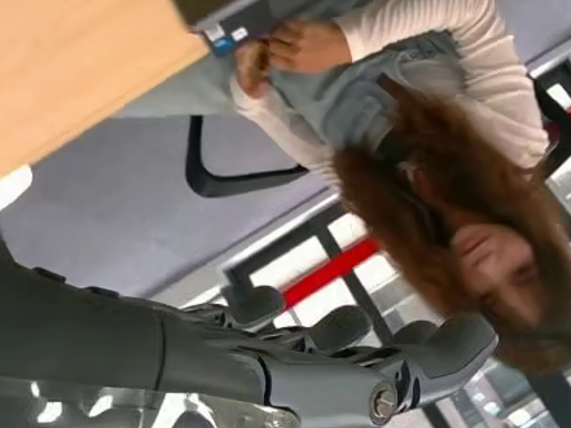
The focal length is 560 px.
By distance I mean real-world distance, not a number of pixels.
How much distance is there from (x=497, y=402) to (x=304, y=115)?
2081mm

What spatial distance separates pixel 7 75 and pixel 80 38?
75mm

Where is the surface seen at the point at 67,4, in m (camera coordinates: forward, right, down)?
(0.506, -0.191, -0.186)

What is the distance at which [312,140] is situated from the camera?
3.389ft

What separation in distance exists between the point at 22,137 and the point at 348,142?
1.670ft

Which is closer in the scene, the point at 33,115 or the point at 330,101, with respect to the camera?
the point at 33,115

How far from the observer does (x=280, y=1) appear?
2.046ft

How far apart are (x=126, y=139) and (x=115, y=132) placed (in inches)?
2.39

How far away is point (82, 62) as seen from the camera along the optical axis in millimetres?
570

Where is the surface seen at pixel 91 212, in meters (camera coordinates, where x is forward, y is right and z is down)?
(2.327, -0.771, -0.008)

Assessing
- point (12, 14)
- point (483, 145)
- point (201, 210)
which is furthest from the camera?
point (201, 210)

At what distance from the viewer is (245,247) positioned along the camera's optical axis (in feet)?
11.33

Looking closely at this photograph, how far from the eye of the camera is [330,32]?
0.82 meters

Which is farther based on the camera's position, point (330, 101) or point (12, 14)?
point (330, 101)

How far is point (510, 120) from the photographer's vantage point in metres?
0.81

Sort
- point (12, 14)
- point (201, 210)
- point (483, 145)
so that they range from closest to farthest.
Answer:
point (12, 14) → point (483, 145) → point (201, 210)

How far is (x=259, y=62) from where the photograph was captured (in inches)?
34.95

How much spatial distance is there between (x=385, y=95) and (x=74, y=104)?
0.48 m

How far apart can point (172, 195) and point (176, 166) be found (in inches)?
9.03

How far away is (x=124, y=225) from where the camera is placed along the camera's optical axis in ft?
8.39

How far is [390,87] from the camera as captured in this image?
34.52 inches

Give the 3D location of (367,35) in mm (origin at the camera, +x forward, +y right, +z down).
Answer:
(825, 124, -270)

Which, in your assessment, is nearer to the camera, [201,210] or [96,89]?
[96,89]
